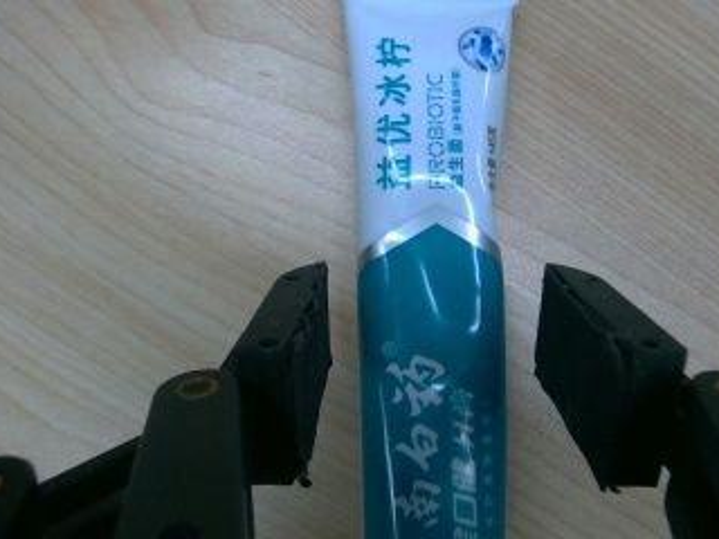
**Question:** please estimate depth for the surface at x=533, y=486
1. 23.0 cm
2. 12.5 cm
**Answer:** 2.

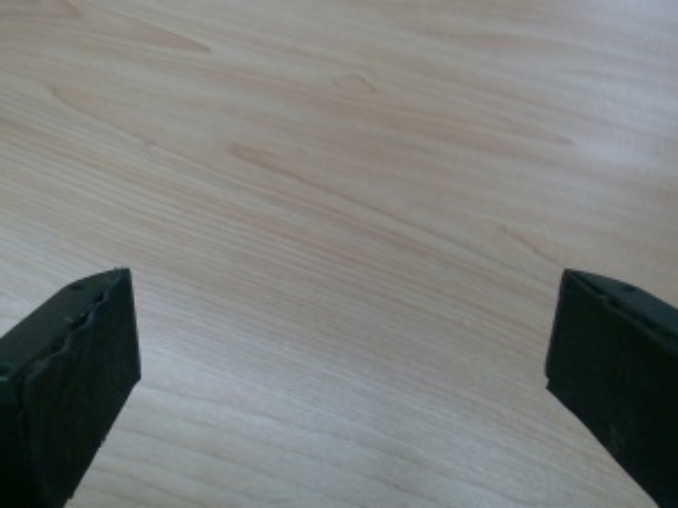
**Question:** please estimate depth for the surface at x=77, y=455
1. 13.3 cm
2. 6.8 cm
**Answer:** 2.

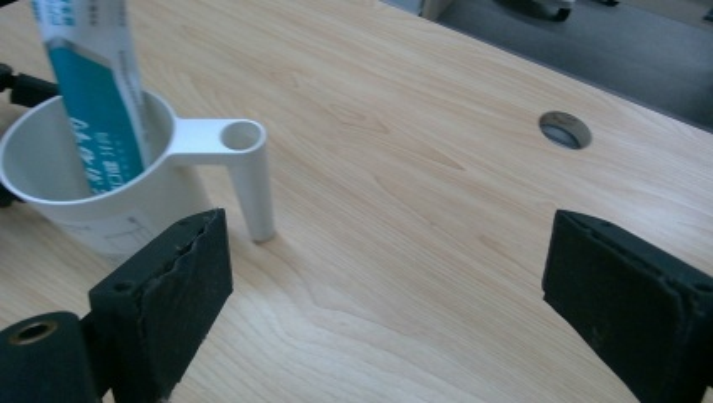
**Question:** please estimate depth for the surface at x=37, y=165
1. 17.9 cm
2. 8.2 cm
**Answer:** 1.

